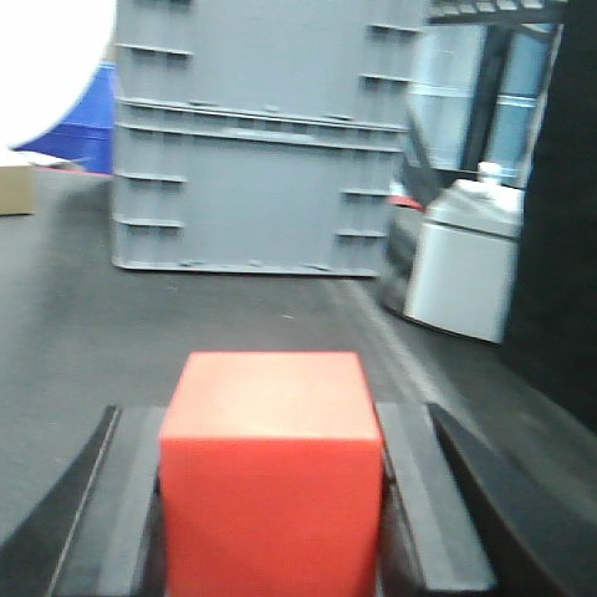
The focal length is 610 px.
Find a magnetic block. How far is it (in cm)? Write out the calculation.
Position in the image: (273, 479)
Edges: (158, 473), (384, 473)
Size in pixels = 384 - 158 = 226 px
Actual size ≈ 3.3 cm
Distance = focal length · actual size / size in pixels = 610 · 3.3 / 226 = 8.9 cm
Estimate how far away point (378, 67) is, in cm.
83.1
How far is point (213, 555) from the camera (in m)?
0.094
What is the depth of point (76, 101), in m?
1.419
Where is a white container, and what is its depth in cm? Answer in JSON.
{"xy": [462, 268], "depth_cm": 75.6}
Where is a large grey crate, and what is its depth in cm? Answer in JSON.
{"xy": [251, 175], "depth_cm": 85.0}
